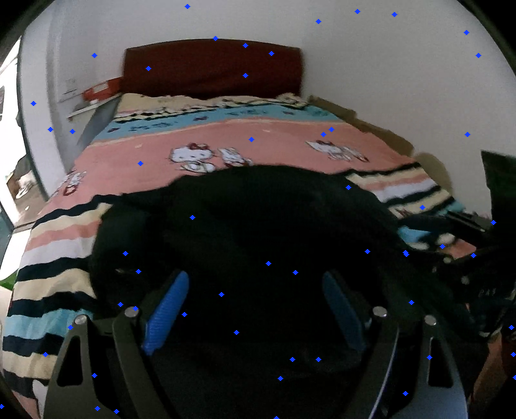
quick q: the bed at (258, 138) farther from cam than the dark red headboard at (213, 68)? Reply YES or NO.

NO

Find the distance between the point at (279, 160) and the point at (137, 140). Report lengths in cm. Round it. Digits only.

60

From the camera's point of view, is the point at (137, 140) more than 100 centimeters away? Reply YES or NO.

NO

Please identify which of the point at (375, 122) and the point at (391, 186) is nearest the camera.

point at (391, 186)

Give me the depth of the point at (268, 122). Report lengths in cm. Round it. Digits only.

94

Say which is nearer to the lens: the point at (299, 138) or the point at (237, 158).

point at (237, 158)

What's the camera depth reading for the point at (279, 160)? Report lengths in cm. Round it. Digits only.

62

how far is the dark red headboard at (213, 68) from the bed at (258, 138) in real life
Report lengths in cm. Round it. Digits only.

96

